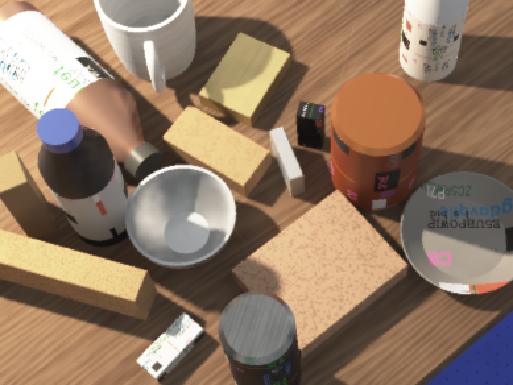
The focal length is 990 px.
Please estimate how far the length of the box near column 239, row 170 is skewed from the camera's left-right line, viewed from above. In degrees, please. 35 deg
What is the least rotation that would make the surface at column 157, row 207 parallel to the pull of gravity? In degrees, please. 42 deg
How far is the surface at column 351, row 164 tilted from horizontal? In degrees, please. 90 deg
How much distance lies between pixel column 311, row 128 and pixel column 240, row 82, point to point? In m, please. 0.088 m
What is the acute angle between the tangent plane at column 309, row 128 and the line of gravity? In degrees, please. 0 deg
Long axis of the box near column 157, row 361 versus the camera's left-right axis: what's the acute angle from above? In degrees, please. 47 deg
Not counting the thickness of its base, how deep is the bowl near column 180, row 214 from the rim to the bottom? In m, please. 0.037 m
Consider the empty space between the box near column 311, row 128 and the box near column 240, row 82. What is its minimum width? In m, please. 0.041 m
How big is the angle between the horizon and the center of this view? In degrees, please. 64 deg
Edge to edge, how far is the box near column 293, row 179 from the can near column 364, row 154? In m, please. 0.025 m
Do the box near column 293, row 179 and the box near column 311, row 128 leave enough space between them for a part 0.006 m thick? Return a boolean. true
